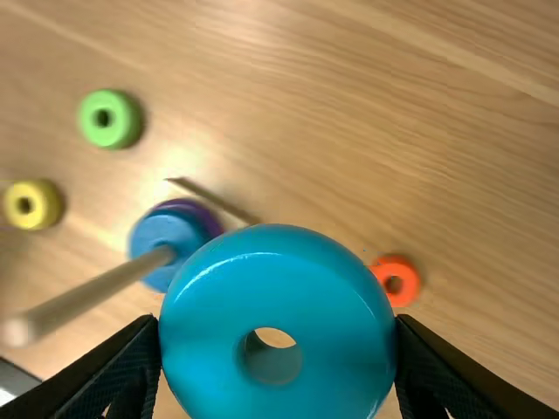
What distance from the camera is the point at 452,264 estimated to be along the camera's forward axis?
0.285 metres

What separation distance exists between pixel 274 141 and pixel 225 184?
0.058 meters

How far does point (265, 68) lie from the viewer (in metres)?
0.288

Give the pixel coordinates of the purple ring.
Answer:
(199,212)

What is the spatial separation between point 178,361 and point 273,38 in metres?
0.271

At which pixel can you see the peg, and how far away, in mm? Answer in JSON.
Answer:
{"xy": [87, 297], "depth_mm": 174}

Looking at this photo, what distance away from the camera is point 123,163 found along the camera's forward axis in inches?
12.54

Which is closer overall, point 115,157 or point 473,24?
point 473,24

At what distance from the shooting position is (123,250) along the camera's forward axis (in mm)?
329

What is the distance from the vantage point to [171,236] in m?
0.257

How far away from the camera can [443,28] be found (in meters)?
0.264

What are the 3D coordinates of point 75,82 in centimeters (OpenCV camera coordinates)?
(-18.7, -12.1, 31.6)

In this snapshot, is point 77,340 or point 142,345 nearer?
point 142,345

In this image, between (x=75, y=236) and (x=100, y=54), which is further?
(x=75, y=236)

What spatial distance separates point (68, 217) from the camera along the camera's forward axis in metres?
0.334

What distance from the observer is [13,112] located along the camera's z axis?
1.082 ft

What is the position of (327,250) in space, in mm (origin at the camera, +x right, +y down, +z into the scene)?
(13, 10, 85)

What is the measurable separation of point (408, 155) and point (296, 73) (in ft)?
0.380

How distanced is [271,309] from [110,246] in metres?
0.295
